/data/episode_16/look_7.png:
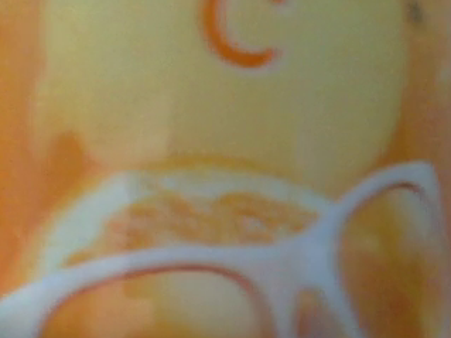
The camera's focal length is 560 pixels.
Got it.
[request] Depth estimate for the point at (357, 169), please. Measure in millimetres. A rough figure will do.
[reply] 60 mm
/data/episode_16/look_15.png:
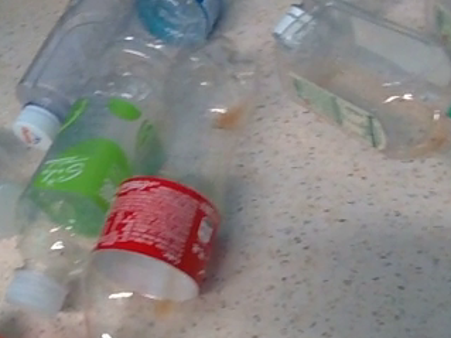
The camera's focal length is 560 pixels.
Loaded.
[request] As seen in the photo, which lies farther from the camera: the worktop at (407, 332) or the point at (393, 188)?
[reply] the point at (393, 188)
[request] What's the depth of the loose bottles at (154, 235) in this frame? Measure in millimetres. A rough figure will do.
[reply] 282 mm
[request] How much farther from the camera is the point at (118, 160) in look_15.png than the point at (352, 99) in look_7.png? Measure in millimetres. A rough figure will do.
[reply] 278 mm
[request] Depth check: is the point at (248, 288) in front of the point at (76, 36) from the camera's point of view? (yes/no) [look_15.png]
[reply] yes
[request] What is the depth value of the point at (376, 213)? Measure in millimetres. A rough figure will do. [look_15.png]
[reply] 315 mm
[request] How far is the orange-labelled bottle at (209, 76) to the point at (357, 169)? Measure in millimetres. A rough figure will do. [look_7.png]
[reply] 19 mm
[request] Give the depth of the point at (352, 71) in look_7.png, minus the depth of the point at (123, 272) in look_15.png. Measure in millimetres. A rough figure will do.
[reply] -217 mm
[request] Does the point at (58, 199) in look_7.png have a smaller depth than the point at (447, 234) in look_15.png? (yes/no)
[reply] yes
